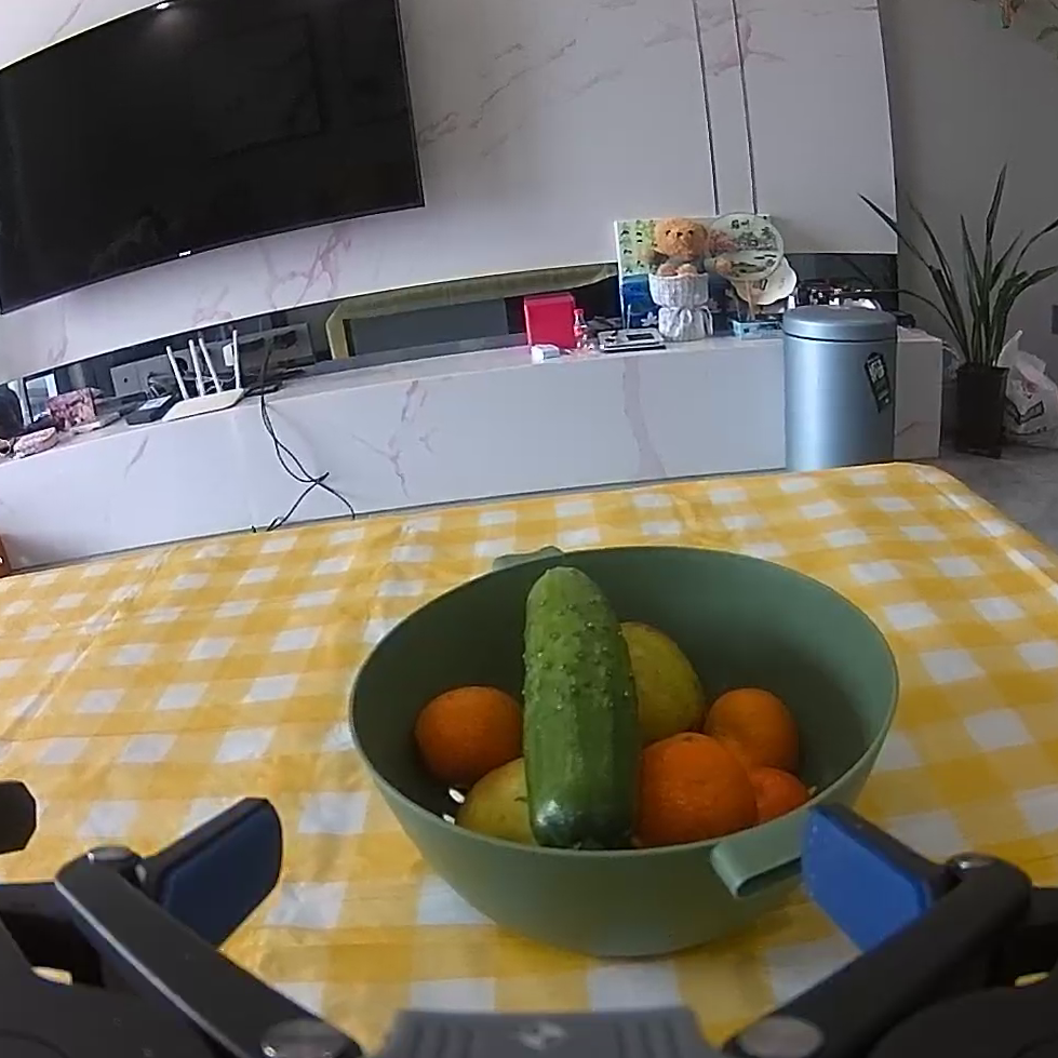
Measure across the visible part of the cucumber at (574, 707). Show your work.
Physical span ≈ 3.5 cm
Edge pixels: (524, 707), (635, 707)
Span in pixels = 635 - 524 = 111 px
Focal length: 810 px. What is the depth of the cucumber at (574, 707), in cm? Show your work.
Depth = focal length · physical span / span in pixels = 810 · 3.5 / 111 = 25.5 cm
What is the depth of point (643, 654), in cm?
33.7
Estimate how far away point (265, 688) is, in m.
0.46
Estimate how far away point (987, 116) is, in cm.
167.0
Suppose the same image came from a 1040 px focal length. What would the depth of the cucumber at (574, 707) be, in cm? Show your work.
Depth = focal length · physical span / span in pixels = 1040 · 3.5 / 111 = 32.8 cm
